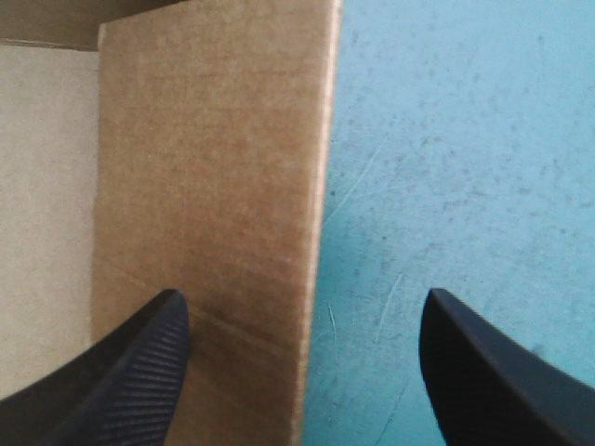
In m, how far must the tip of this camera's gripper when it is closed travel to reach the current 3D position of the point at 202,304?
0.028

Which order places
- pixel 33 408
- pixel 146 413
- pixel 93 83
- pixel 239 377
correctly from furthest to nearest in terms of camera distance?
pixel 93 83 → pixel 239 377 → pixel 146 413 → pixel 33 408

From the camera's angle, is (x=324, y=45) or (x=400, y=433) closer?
(x=324, y=45)

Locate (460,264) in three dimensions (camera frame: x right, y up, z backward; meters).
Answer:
(0.075, -0.029, -0.212)

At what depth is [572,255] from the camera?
21.4cm

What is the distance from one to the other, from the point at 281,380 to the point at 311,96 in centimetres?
6.2

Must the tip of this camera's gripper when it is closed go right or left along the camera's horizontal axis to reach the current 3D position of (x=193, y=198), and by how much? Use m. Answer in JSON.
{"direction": "left", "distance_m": 0.030}

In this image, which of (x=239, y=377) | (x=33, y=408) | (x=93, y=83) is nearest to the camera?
(x=33, y=408)

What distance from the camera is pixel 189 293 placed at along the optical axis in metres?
0.131

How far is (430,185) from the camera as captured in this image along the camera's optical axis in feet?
0.693

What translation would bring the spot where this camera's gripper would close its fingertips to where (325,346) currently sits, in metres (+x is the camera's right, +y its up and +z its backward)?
(0.012, -0.034, -0.088)

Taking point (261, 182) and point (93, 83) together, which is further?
point (93, 83)

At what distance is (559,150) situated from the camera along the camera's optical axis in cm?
21.3

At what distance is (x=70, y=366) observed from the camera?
0.272ft

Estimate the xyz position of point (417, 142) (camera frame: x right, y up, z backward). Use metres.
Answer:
(0.056, 0.027, -0.211)

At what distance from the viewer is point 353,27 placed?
0.210 meters

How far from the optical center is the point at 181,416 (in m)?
0.136

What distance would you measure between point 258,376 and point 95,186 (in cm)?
13.4

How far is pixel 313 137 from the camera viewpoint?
9.1cm

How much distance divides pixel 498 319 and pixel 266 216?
156 mm

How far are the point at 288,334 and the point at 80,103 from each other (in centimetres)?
15.8

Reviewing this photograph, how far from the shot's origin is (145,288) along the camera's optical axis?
0.505 ft

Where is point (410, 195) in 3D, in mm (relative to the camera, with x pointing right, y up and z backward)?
(52, 3, -211)

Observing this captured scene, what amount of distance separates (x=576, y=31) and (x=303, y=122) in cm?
18.6

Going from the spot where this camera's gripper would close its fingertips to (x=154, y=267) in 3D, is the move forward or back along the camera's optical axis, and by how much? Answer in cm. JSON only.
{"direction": "forward", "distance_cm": 2.6}

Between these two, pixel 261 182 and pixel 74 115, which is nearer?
pixel 261 182

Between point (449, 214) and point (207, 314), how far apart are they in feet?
0.431
